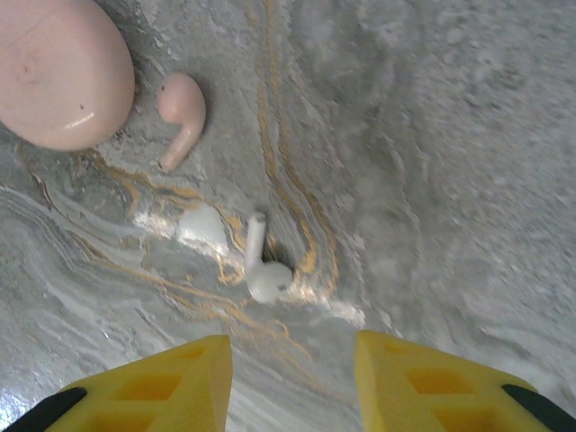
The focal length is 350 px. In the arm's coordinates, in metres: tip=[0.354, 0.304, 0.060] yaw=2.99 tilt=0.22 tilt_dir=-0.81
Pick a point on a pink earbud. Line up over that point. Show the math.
Pink earbud: at (183, 110)
Going straight down, the gripper lands at: (311, 277)
Gap right in the picture ≈ -0.038 m
Gap up in the picture ≈ 0.062 m
Picture right, in the arm's axes = (cos(yaw), sin(yaw)) = (cos(2.99), sin(2.99)) = (-0.989, 0.151)
Picture up, in the arm's axes = (-sin(yaw), cos(yaw)) = (-0.151, -0.989)
Move = gap right * picture right + gap up * picture up = -0.038 * (-0.989, 0.151) + 0.062 * (-0.151, -0.989) = (0.028, -0.067) m
New position = tip + move = (0.354, 0.304) + (0.028, -0.067) = (0.382, 0.237) m
Distance to move = sqrt(0.028^2 + (-0.067)^2) = 0.073 m
Lined up already (within 0.02 m)? 0.073 >= 0.02, so no
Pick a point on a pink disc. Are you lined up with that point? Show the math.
Pink disc: at (61, 72)
Going straight down, the gripper lands at: (311, 277)
Gap right in the picture ≈ -0.069 m
Gap up in the picture ≈ 0.073 m
Picture right, in the arm's axes = (cos(yaw), sin(yaw)) = (cos(2.99), sin(2.99)) = (-0.989, 0.151)
Picture up, in the arm's axes = (-sin(yaw), cos(yaw)) = (-0.151, -0.989)
Move = gap right * picture right + gap up * picture up = -0.069 * (-0.989, 0.151) + 0.073 * (-0.151, -0.989) = (0.057, -0.083) m
New position = tip + move = (0.354, 0.304) + (0.057, -0.083) = (0.411, 0.221) m
Distance to move = sqrt(0.057^2 + (-0.083)^2) = 0.101 m
Lined up (within 0.02 m)? 0.101 >= 0.02, so no
